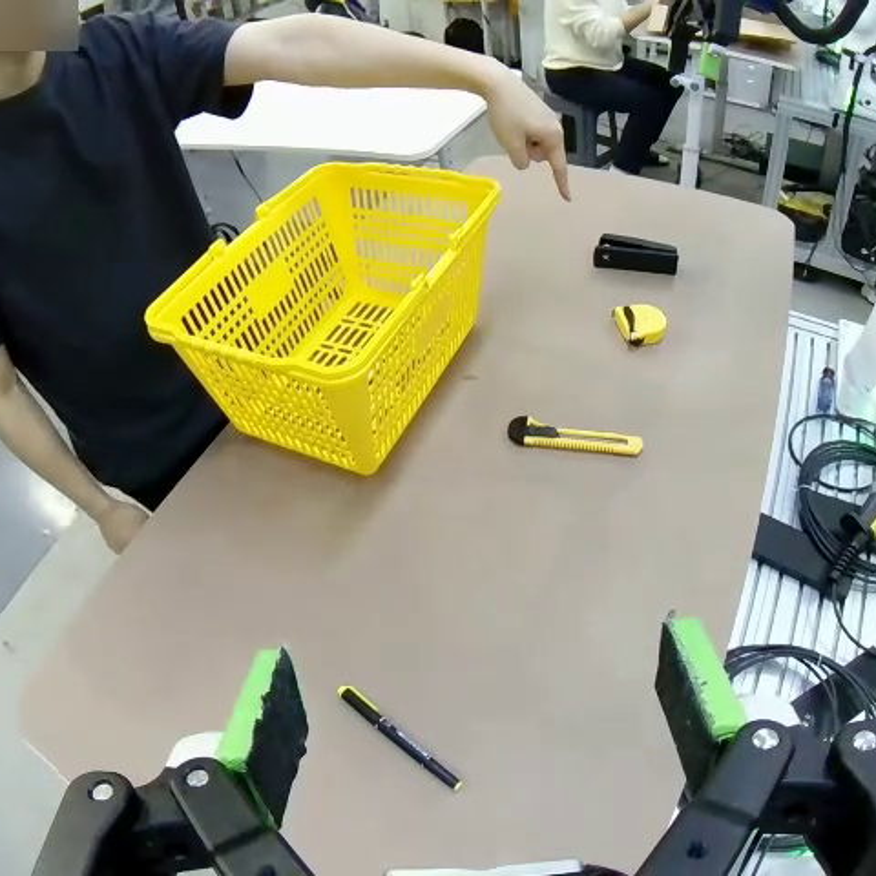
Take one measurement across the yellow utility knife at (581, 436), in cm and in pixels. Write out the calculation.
Physical size ≈ 14.3 cm
Endpoints: (508, 429), (640, 442)
Size in pixels = √((640 - 508)² + (442 - 429)²) = 133 px
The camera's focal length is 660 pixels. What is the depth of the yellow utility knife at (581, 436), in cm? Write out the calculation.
Depth = focal length · physical size / size in pixels = 660 · 14.3 / 133 = 71.0 cm
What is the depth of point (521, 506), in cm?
65.2
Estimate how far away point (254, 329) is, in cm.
74.4
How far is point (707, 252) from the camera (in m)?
0.91
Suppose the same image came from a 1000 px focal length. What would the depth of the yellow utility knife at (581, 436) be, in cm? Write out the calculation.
Depth = focal length · physical size / size in pixels = 1000 · 14.3 / 133 = 107.5 cm
